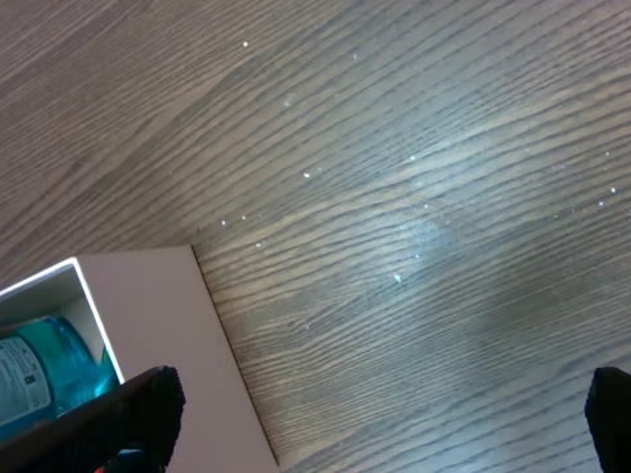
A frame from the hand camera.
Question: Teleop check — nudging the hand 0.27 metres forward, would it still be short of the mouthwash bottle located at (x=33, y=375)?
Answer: No

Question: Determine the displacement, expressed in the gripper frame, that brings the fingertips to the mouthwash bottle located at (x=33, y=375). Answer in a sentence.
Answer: The fingertips will meet the mouthwash bottle located at (x=33, y=375) after a gripper-frame move of 0.255 metres left, 0.152 metres down and 0.166 metres forward.

